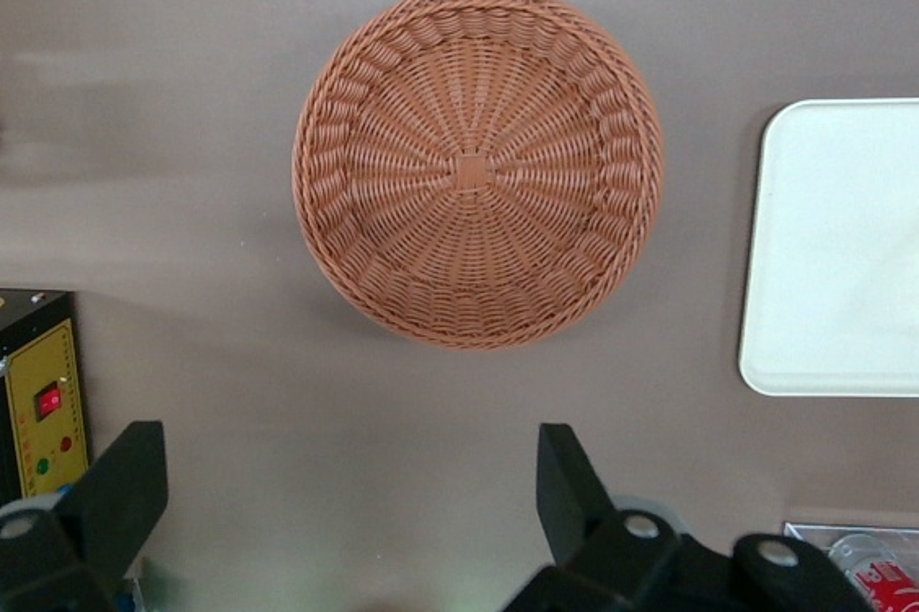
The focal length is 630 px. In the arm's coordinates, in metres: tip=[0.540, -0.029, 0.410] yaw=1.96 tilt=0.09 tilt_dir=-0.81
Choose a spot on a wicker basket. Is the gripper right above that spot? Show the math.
Wicker basket: pixel (481, 148)
Where the gripper would land: (424, 200)
Gap right in the image ~ 0.048 m
Gap up in the image ~ 0.045 m
Image right, in the arm's axes = (cos(yaw), sin(yaw)) = (cos(1.96), sin(1.96)) = (-0.379, 0.925)
Image up, in the arm's axes = (-sin(yaw), cos(yaw)) = (-0.925, -0.379)
Move = gap right * image right + gap up * image up = 0.048 * (-0.379, 0.925) + 0.045 * (-0.925, -0.379) = (-0.060, 0.027) m
New position = tip + move = (0.540, -0.029) + (-0.060, 0.027) = (0.480, -0.002) m
Length of the move = sqrt((-0.060)**2 + 0.027**2) = 0.066 m
Lined up (within 0.02 m)? 0.066 >= 0.02, so no
